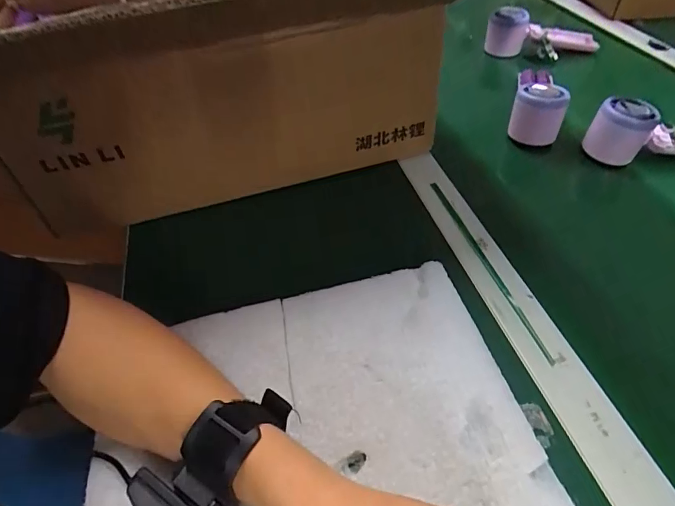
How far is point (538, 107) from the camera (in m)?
0.48
